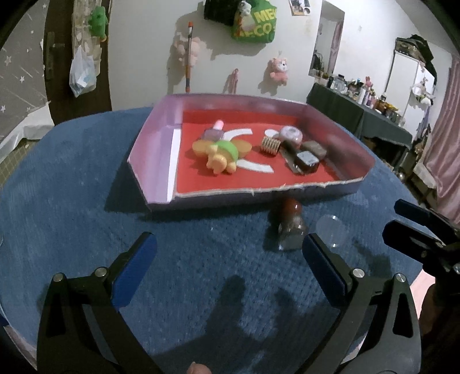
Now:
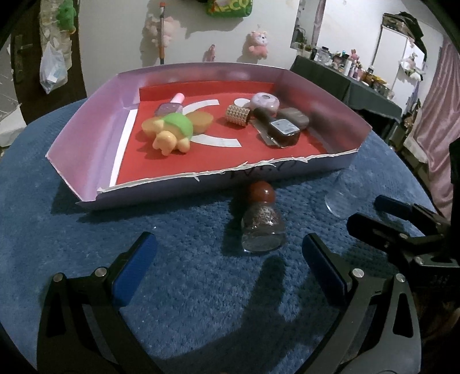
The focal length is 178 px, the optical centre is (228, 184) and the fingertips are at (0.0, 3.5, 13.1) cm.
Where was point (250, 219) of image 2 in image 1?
[285, 225]
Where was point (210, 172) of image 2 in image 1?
[261, 190]
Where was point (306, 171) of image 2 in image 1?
[324, 194]
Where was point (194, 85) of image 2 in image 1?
[230, 113]
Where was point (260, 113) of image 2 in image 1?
[287, 145]
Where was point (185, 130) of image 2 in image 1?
[233, 155]
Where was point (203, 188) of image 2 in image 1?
[249, 201]
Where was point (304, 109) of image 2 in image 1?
[322, 142]
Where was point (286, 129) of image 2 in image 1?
[309, 160]
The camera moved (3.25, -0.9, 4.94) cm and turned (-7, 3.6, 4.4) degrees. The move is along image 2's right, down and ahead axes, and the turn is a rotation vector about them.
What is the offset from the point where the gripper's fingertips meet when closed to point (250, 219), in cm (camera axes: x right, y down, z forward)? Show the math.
Same point in image 1: (285, 225)
Lens distortion: too large to triangulate
Depth ~ 11.8 cm
Right of the camera = (x - centre x) * depth / focal length = (250 - 228) * 11.8 / 178 = 1.5 cm
Down from the camera = (y - centre y) * depth / focal length = (219 - 184) * 11.8 / 178 = 2.3 cm
Offset = (right, down, depth) - fingertips = (1.5, 2.3, 11.8) - (0.0, 3.5, 13.1) = (1.5, -1.2, -1.3) cm
Between the fingers? maybe
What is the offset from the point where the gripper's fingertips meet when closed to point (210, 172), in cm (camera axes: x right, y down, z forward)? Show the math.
Same point in image 1: (261, 190)
Lens distortion: small
Without the rotation = (261, 190) rotated by (7, -3.6, -4.4) degrees = (249, 166)
Shift in x = 249 - 210 = 39 px
Pixels from centre = 249 - 228 = 21 px
Depth = (focal length * move right - pixels from centre * move ahead) / shift = (178 * 3.25 - 21 * 4.94) / 39 = (578.5 - 103.74) / 39 = 474.76 / 39 = 12.2 cm
Right of the camera = (x - centre x) * depth / focal length = (210 - 228) * 12.2 / 178 = -1.2 cm
Down from the camera = (y - centre y) * depth / focal length = (172 - 184) * 12.2 / 178 = -0.8 cm
Offset = (right, down, depth) - fingertips = (-1.2, -0.8, 12.2) - (0.0, 3.5, 13.1) = (-1.2, -4.3, -0.9) cm
Between the fingers? no
